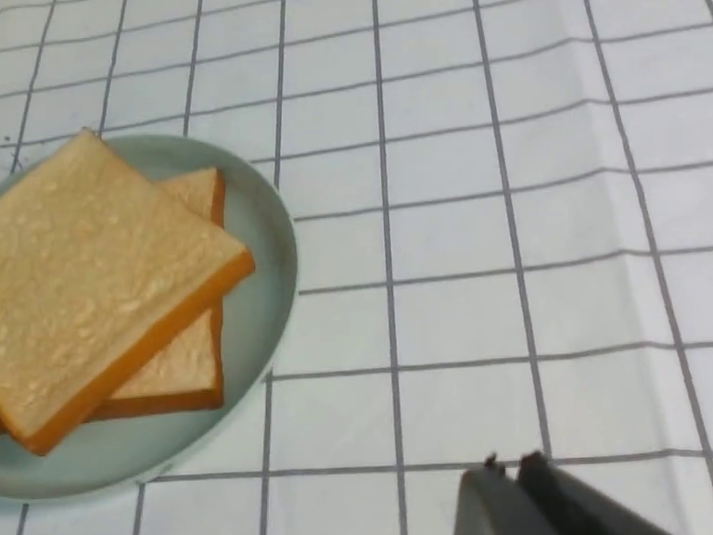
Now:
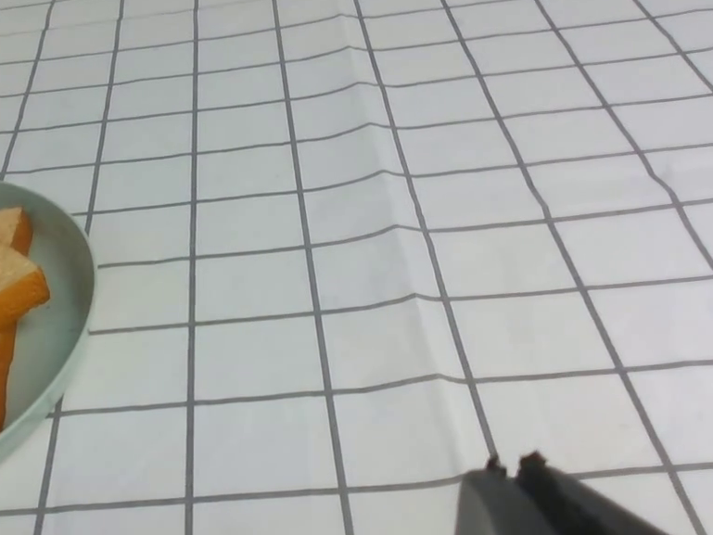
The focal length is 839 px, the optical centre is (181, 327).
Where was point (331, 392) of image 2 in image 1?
[536, 358]
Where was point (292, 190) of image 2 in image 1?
[487, 123]
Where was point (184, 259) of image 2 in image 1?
[378, 209]
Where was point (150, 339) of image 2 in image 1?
[352, 300]
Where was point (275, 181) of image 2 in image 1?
[468, 112]
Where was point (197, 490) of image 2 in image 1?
[407, 459]
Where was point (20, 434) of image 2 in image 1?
[241, 404]
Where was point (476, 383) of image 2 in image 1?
[685, 349]
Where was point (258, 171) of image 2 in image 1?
[449, 100]
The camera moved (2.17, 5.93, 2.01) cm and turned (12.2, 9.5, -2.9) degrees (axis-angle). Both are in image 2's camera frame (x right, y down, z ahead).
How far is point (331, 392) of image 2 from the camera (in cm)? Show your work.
In image 1: (536, 358)
Lens distortion: small
With the camera's turn undone = (536, 358) rotated by (-12.2, -9.5, 2.9) degrees = (383, 549)
Parallax in y = 549 - 392 = 157 px
Pixels from centre = 549 - 327 = 222 px
Depth = (focal length * move down - pixels from centre * move ahead) / parallax = (839 * 5.93 - 222 * 2.01) / 157 = (4975.27 - 446.22) / 157 = 4529.05 / 157 = 28.8 cm
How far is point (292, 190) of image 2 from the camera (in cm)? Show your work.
In image 1: (487, 123)
Lens distortion: small
With the camera's turn undone = (487, 123) rotated by (-12.2, -9.5, 2.9) degrees = (336, 322)
Parallax in y = 322 - 190 = 132 px
Pixels from centre = 322 - 327 = -5 px
Depth = (focal length * move down - pixels from centre * move ahead) / parallax = (839 * 5.93 - (-5) * 2.01) / 132 = (4975.27 - (-10.05)) / 132 = 4985.32 / 132 = 37.8 cm
